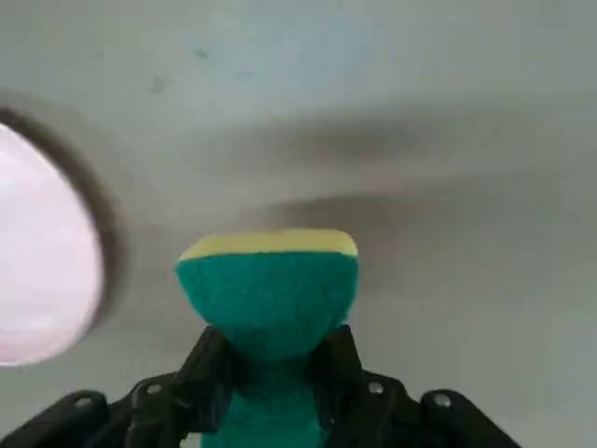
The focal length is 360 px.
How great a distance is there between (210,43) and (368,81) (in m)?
0.098

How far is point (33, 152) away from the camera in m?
0.219

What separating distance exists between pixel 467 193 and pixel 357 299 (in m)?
0.106

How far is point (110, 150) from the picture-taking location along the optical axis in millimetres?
241

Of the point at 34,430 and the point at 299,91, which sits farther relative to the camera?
the point at 299,91

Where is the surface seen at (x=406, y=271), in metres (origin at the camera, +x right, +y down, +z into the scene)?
(0.075, 0.031, 0.257)

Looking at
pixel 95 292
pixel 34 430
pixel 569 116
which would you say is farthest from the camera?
pixel 95 292

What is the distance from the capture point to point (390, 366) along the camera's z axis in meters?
0.287

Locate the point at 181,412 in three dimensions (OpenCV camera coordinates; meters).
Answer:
(-0.034, 0.052, 0.101)

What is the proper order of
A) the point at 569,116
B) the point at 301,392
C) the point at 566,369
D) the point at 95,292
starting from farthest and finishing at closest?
1. the point at 566,369
2. the point at 95,292
3. the point at 569,116
4. the point at 301,392

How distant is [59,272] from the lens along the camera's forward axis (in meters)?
0.269

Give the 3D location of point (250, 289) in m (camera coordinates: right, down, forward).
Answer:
(-0.018, 0.021, 0.125)

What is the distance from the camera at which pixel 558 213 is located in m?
0.237

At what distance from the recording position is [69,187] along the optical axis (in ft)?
0.742

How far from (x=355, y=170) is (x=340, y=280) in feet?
0.413

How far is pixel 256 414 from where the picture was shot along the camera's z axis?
0.134 metres

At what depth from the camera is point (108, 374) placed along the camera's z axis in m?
0.308

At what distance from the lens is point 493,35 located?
0.204 meters

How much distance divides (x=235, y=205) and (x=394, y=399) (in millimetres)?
178

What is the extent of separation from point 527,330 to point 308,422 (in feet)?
0.702

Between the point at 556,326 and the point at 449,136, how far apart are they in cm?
16.8

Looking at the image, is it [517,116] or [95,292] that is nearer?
[517,116]

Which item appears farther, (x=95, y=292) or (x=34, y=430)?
(x=95, y=292)
